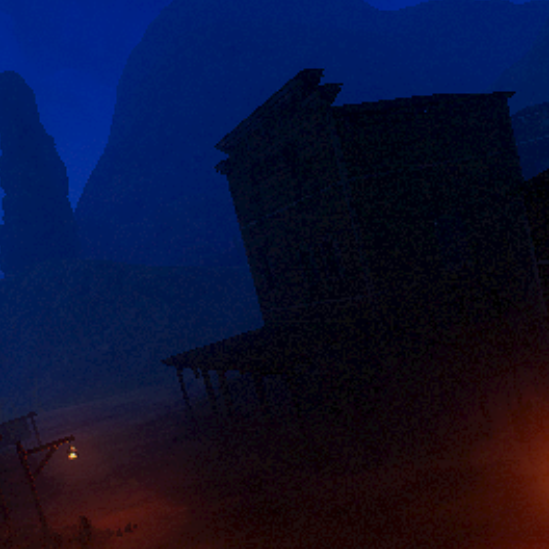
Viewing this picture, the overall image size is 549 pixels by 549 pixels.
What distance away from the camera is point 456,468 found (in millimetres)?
17865

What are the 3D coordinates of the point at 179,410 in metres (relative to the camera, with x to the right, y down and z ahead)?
(-5.64, 8.44, 40.21)

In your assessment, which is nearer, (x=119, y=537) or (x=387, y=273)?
(x=119, y=537)

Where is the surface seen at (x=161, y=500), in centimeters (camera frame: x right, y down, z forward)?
(-382, 779, 2236)

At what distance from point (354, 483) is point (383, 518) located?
3143 mm

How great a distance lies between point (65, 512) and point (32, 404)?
42022mm

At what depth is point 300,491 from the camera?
19.4 meters

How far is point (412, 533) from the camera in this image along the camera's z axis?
14456 mm

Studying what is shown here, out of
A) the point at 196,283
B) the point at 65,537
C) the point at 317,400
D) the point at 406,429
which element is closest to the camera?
the point at 65,537

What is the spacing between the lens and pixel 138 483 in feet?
83.5

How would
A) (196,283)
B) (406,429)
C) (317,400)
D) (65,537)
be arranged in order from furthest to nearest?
(196,283) → (317,400) → (406,429) → (65,537)

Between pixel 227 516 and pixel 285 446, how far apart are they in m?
4.22

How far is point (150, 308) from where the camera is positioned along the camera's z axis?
2602 inches

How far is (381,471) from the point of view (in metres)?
19.3

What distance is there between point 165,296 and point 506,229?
4603 cm

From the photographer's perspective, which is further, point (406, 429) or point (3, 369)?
point (3, 369)

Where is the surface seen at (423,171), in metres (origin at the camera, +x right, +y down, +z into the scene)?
(5.45, -3.60, 24.30)

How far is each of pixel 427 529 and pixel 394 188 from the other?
1278cm

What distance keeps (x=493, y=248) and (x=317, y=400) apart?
896 centimetres

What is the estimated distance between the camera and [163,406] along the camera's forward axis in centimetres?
4372

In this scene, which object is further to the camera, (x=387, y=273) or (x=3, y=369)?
(x=3, y=369)

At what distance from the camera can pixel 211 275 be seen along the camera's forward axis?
238 ft

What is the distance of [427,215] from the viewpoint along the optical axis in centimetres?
2417
